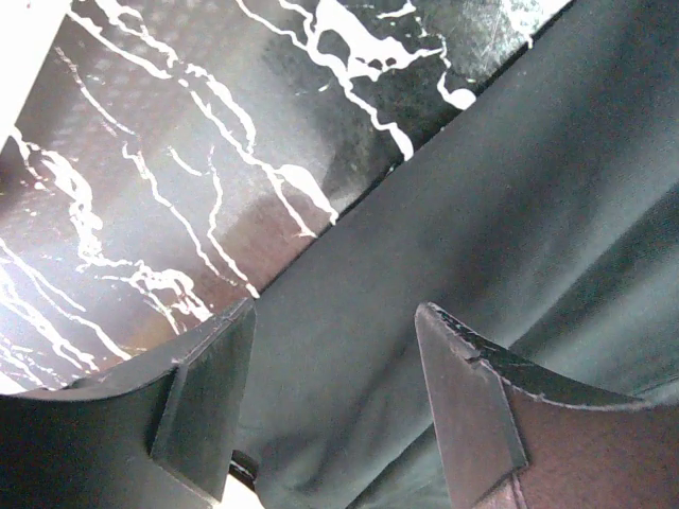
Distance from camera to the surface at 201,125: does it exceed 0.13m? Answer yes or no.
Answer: Yes
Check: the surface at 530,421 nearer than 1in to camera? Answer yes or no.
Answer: No
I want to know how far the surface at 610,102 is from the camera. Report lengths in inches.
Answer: From the viewpoint of this photo, the surface at 610,102 is 5.1in away.
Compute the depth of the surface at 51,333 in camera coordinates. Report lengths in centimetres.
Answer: The surface at 51,333 sits 29.1cm from the camera.
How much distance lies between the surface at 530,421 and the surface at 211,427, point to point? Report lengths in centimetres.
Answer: A straight line from the surface at 530,421 to the surface at 211,427 would be 7.5cm long.
